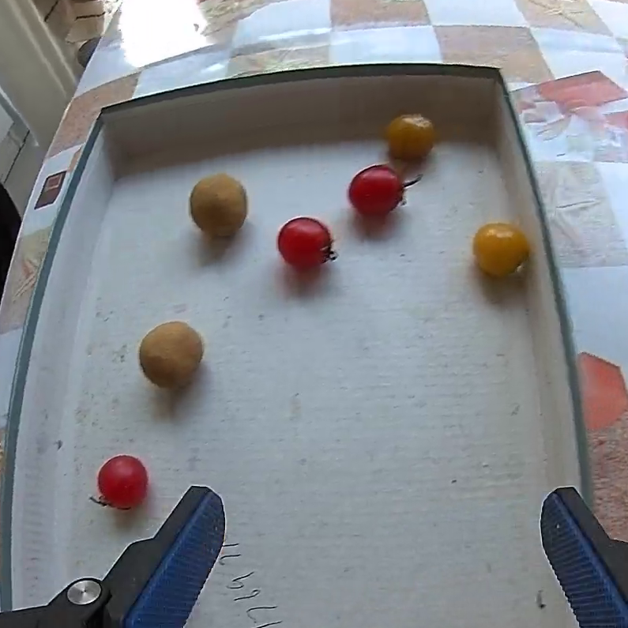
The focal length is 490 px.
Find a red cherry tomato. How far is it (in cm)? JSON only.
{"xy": [304, 241], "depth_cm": 18.3}
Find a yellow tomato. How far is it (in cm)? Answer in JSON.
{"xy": [502, 248], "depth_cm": 18.4}
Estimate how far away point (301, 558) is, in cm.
16.2
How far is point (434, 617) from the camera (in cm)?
15.4
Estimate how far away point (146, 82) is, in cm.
25.7
